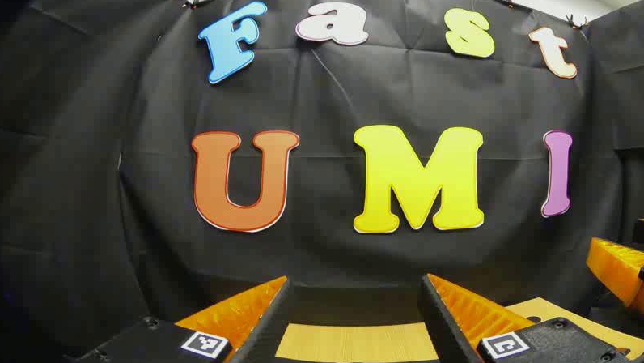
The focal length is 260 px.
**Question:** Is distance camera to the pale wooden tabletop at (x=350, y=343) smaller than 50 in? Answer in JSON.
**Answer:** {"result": true}

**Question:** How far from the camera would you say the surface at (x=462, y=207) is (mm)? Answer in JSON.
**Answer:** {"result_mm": 524}

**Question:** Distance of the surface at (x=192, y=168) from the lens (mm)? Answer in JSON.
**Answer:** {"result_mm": 591}

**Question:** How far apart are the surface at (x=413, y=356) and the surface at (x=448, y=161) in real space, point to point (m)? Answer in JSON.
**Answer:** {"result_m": 0.509}

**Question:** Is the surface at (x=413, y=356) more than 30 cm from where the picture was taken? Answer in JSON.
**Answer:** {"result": true}

